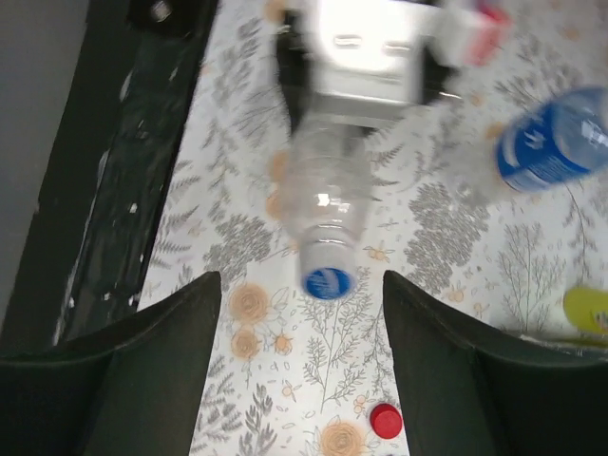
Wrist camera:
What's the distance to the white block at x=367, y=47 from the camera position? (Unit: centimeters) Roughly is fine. 14 cm
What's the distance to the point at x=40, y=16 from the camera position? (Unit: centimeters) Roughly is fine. 39 cm
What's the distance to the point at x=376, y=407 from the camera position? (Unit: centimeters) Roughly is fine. 38 cm
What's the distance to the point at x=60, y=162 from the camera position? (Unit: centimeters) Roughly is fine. 38 cm
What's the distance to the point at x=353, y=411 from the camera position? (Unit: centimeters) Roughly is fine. 38 cm
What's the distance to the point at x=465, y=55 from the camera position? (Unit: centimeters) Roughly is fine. 14 cm
